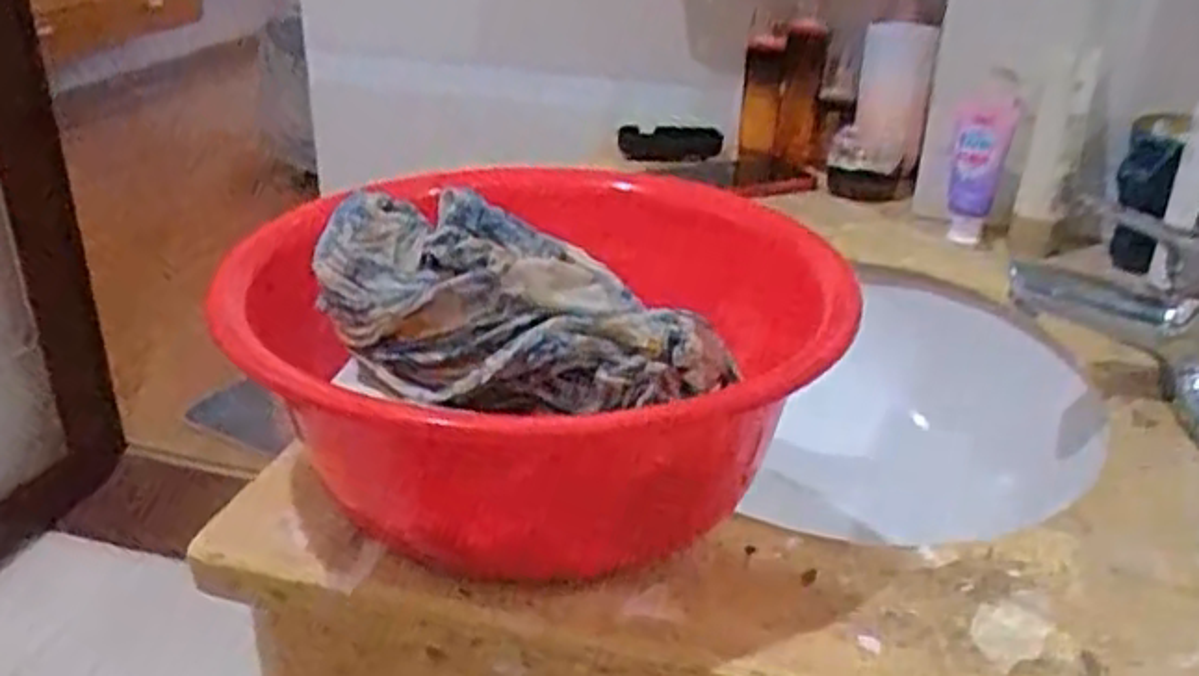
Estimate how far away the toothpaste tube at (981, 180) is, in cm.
86.0
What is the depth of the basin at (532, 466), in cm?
56.8
